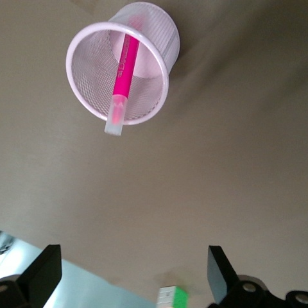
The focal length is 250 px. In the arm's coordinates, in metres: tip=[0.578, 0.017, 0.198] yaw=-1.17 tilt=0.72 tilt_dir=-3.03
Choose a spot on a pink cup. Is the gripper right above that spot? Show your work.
Pink cup: pixel (159, 38)
Spot straight below the gripper: (179, 98)
Gap right in the picture: about -0.013 m
Gap up in the picture: about 0.089 m
Picture right, in the arm's axes = (cos(yaw), sin(yaw)) = (cos(-1.17), sin(-1.17)) = (0.390, -0.921)
Picture up, in the arm's axes = (-sin(yaw), cos(yaw)) = (0.921, 0.390)
Move = gap right * picture right + gap up * picture up = -0.013 * (0.390, -0.921) + 0.089 * (0.921, 0.390) = (0.077, 0.047) m
New position = tip + move = (0.578, 0.017) + (0.077, 0.047) = (0.655, 0.064) m
Distance to move = sqrt(0.077^2 + 0.047^2) = 0.090 m
Lined up (within 0.02 m)? 0.090 >= 0.02, so no
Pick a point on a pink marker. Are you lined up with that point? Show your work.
Pink marker: pixel (122, 77)
Spot straight below the gripper: (179, 98)
Gap right in the picture: about -0.041 m
Gap up in the picture: about 0.062 m
Picture right, in the arm's axes = (cos(yaw), sin(yaw)) = (cos(-1.17), sin(-1.17)) = (0.390, -0.921)
Picture up, in the arm's axes = (-sin(yaw), cos(yaw)) = (0.921, 0.390)
Move = gap right * picture right + gap up * picture up = -0.041 * (0.390, -0.921) + 0.062 * (0.921, 0.390) = (0.041, 0.062) m
New position = tip + move = (0.578, 0.017) + (0.041, 0.062) = (0.619, 0.079) m
Distance to move = sqrt(0.041^2 + 0.062^2) = 0.074 m
Lined up (within 0.02 m)? 0.074 >= 0.02, so no
